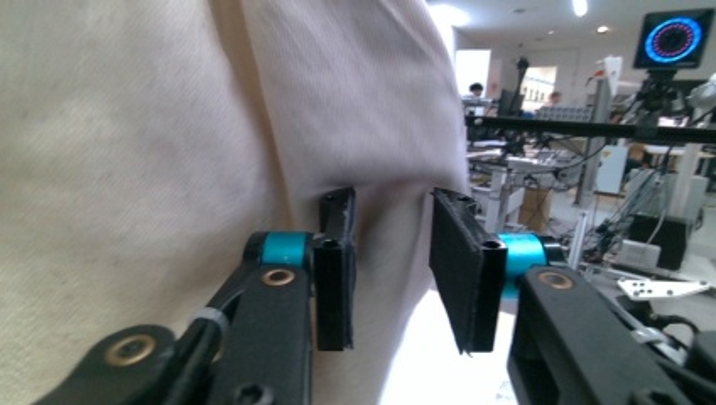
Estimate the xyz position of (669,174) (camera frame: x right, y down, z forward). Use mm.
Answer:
(2159, -194, 2521)

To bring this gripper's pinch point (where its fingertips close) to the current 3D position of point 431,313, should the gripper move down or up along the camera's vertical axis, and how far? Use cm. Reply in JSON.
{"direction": "down", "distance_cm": 20.1}

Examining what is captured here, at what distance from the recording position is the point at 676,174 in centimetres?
249.2

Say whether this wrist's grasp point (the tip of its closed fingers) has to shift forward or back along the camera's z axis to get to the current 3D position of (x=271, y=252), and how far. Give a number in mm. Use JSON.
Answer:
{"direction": "back", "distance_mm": 28}

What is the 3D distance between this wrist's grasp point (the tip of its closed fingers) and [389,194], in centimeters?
4.6

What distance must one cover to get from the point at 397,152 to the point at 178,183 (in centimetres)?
8.3

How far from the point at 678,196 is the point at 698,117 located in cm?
198.4

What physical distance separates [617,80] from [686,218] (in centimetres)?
122.6

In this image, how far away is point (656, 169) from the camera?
258.5 centimetres

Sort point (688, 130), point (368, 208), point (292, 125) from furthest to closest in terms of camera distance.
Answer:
1. point (688, 130)
2. point (368, 208)
3. point (292, 125)

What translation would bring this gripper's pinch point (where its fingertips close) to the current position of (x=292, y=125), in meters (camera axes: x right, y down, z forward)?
(-0.033, -0.035, 0.020)

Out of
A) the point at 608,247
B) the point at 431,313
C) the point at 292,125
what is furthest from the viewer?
the point at 608,247

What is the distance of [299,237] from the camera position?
0.090 m

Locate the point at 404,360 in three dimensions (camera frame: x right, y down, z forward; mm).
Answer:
(70, 238, 552)

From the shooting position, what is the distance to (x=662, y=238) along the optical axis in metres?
2.424

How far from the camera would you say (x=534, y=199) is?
3.347 m

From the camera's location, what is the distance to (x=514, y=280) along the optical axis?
0.277ft

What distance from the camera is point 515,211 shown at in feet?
10.932

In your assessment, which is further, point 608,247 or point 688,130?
point 608,247

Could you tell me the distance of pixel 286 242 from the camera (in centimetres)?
8.8

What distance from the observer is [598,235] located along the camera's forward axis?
274.6 centimetres

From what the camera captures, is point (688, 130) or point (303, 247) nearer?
point (303, 247)

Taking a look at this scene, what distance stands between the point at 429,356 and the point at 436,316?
0.410 feet

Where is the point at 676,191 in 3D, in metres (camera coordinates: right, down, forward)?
(2.144, -0.075, 2.451)

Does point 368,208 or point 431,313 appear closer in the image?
point 368,208

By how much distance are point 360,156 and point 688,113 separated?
1.172 m

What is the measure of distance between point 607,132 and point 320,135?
3.682ft
